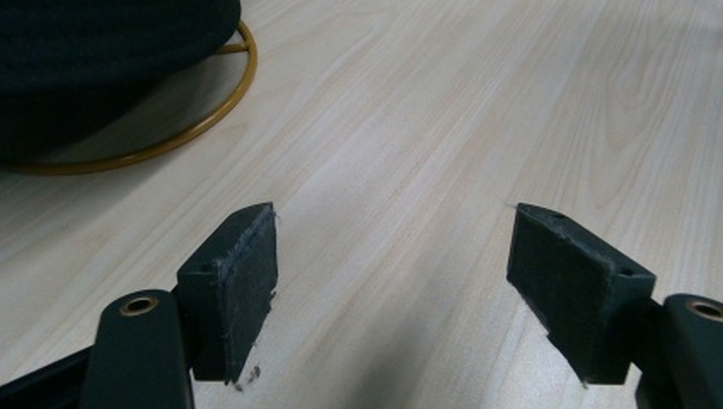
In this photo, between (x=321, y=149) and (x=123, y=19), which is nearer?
(x=123, y=19)

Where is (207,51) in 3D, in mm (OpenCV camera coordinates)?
(-62, -61, 148)

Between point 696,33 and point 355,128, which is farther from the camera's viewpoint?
point 696,33

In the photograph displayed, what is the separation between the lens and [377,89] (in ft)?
0.696

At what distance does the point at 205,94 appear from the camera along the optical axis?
203 millimetres

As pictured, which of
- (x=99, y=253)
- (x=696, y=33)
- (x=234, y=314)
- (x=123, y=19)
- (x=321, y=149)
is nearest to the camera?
(x=234, y=314)

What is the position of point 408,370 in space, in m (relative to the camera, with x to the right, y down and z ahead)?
(0.017, 0.058, 0.129)

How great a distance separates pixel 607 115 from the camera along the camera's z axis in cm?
20.9

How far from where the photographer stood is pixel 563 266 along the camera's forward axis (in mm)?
79

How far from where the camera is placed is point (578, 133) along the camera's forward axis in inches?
7.86

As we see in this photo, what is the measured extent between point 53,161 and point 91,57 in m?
0.082

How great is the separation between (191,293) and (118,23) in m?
0.107

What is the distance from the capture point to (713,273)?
6.10 inches

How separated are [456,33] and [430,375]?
0.712 feet

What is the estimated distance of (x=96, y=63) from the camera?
0.401 feet

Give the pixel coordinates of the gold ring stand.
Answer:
(214, 111)

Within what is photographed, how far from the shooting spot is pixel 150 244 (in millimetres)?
152

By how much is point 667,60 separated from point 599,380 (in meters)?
0.266
